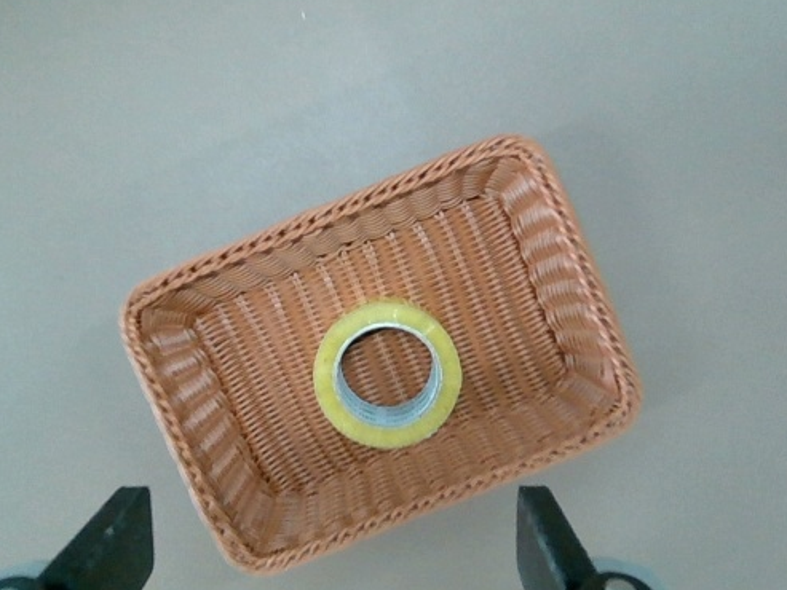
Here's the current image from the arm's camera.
Tell me how wide the brown basket @ <468, 236> is.
(A) 241 mm (B) 433 mm
=> A
The tape @ <375, 426> width?
(A) 342 mm (B) 61 mm (C) 108 mm (D) 192 mm
=> C
What is the longest dimension of the brown basket @ <468, 236>?
(A) 340 mm (B) 163 mm
=> A
Give me the depth of the brown basket @ <468, 236>.
(A) 260 mm (B) 511 mm
=> B
